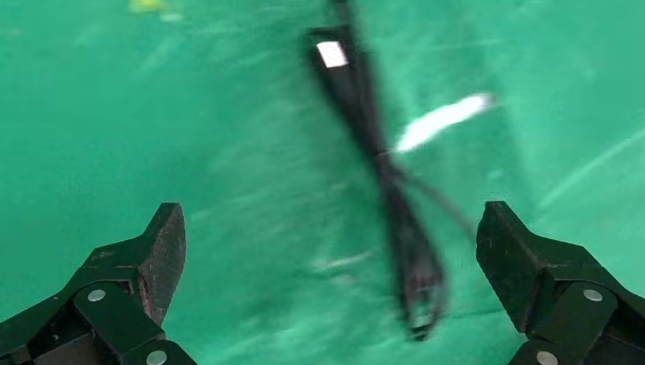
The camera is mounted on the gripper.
(1) Is the separation between the spot at pixel column 184, row 196 and the camera under 16 in? Return a boolean.
Solution: true
(2) Which has the larger distance to the camera, the spot at pixel column 257, row 255 or the spot at pixel column 83, row 343? Reply in plain English.
Solution: Looking at the spot at pixel column 257, row 255 and the spot at pixel column 83, row 343, the one further back is the spot at pixel column 257, row 255.
(3) Distance, the spot at pixel column 184, row 196 to the spot at pixel column 581, row 151? Reply in plain English.
Solution: Measured point to point, the spot at pixel column 184, row 196 and the spot at pixel column 581, row 151 are 7.5 in apart.
